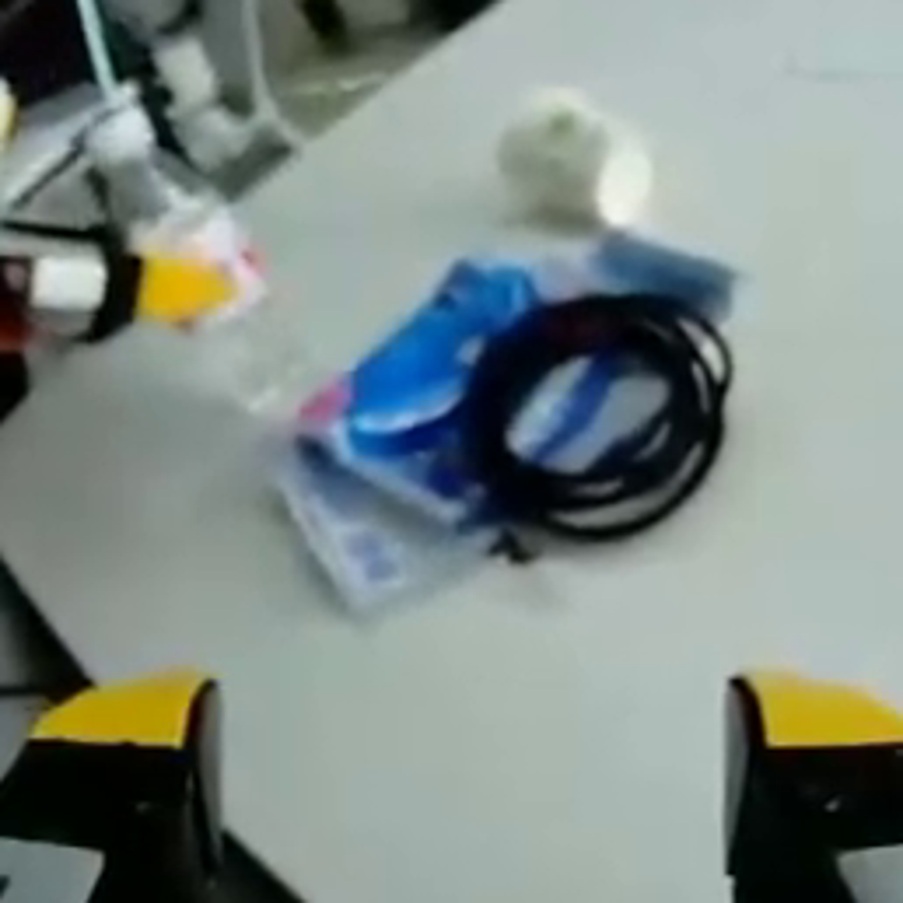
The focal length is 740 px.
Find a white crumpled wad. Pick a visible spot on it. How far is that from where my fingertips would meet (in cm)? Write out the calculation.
Where the fingertips would meet: at (510, 654), depth ≈ 12.8 cm
White crumpled wad: at (572, 159), depth ≈ 38.0 cm
Forward = object depth − fingertip depth = 38.0 − 12.8 = 25.2 cm
Right of the fingertips ≈ 5.4 cm
Down from the fingertips ≈ -15.7 cm
Straight-line distance = √(forward² + right² + down²) = √(25.2² + 5.4² + (-15.7)²) = 30.2 cm
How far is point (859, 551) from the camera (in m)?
0.210
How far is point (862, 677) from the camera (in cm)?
17.9
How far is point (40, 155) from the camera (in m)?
0.524
